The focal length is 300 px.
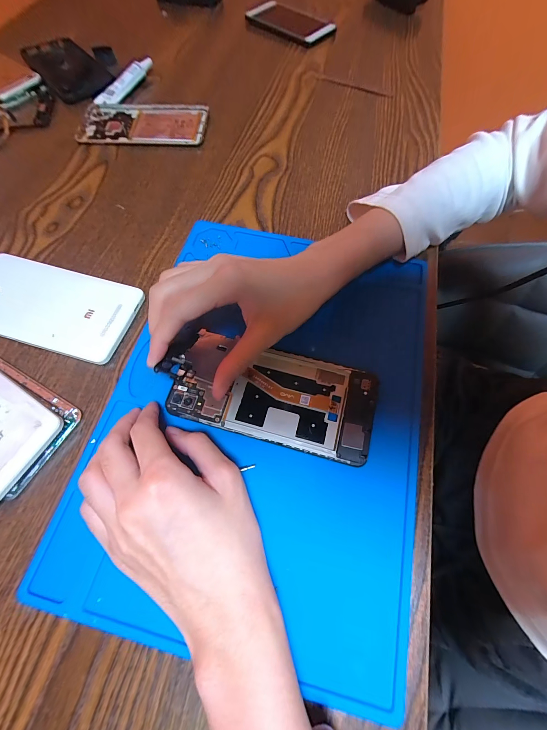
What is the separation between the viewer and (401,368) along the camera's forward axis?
0.770 feet

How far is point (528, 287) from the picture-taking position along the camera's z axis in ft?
1.547

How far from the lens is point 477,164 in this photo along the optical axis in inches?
10.05

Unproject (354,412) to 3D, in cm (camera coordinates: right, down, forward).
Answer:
(5.9, 3.4, 21.4)

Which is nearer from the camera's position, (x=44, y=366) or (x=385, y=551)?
(x=385, y=551)

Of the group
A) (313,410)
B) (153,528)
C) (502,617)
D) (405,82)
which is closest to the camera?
(153,528)

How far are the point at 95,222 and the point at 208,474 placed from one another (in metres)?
0.289

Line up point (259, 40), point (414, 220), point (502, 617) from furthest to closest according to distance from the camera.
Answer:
point (259, 40)
point (502, 617)
point (414, 220)

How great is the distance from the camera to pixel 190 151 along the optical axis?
353 mm

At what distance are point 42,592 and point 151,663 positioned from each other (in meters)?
0.078

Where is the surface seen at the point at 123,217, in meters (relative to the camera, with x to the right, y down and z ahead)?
(-0.156, -0.154, 0.309)

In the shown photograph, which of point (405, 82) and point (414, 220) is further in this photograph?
point (405, 82)

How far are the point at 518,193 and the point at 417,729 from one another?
39.6 cm

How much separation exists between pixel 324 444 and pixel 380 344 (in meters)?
0.095

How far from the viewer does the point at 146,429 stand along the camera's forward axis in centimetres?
17.4

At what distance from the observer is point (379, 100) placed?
394 mm

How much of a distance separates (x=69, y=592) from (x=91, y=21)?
3.751 ft

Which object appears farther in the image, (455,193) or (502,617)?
(502,617)

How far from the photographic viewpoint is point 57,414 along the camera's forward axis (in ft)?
0.697

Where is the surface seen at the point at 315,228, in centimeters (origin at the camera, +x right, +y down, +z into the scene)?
(4.2, -13.8, 29.9)

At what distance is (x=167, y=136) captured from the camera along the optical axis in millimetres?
357

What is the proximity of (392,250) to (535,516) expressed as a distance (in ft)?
0.908

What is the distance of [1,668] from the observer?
16.8 cm
